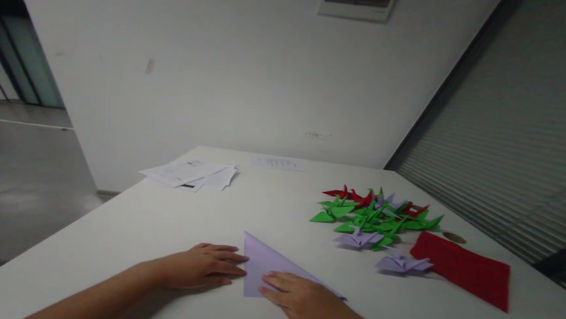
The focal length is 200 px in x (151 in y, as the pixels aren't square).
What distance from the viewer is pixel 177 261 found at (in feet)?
0.95

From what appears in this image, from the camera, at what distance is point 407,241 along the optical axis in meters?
0.58

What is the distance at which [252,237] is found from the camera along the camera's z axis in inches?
18.08

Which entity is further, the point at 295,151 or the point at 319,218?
the point at 295,151

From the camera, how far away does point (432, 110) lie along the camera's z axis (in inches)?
47.26

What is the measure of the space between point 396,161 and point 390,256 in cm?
94.1

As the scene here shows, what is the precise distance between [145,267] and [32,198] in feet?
6.30

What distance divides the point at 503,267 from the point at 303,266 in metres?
0.50

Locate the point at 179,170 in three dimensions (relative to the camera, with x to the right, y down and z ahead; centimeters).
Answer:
(-41.2, 5.6, 76.2)

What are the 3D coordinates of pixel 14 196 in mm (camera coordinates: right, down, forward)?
(-1982, 344, 1200)

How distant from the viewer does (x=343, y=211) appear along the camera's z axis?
622 millimetres

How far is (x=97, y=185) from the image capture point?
4.159ft

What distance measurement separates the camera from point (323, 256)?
1.498 ft

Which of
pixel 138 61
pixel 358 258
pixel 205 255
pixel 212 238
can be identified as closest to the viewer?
pixel 205 255

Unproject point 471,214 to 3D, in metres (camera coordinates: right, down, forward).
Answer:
(0.676, 0.276, 0.825)

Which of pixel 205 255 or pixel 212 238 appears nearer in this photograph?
pixel 205 255

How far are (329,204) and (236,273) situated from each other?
0.41m

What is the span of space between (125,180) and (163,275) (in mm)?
1384

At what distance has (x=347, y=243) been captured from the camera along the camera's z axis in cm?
51.0

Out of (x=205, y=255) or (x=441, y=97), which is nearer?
(x=205, y=255)

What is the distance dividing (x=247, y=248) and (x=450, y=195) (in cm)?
91.1

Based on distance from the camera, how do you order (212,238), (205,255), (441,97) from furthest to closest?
(441,97) → (212,238) → (205,255)

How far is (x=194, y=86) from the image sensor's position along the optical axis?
118.6 cm
